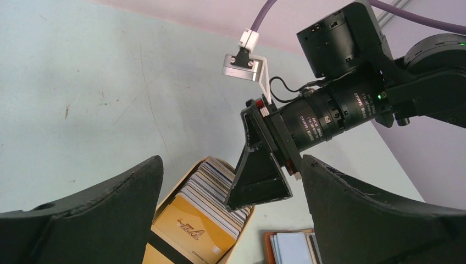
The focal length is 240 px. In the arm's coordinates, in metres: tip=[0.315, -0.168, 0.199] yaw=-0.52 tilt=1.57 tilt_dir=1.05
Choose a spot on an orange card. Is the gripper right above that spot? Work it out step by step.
Orange card: pixel (187, 231)
Where the gripper would land: (163, 236)
Error right in the picture ≈ 0.024 m
Error up in the picture ≈ 0.004 m
Picture right, in the arm's axes = (cos(yaw), sin(yaw)) = (cos(-0.52), sin(-0.52)) = (0.868, -0.497)
Picture up, in the arm's axes = (-sin(yaw), cos(yaw)) = (0.497, 0.868)
Move = error right * picture right + error up * picture up = 0.024 * (0.868, -0.497) + 0.004 * (0.497, 0.868) = (0.023, -0.008) m
Target = tip + move = (0.315, -0.168) + (0.023, -0.008) = (0.338, -0.176) m
Length of the move = sqrt(0.023^2 + (-0.008)^2) = 0.024 m
Lined up (within 0.02 m)? 0.024 >= 0.02, so no
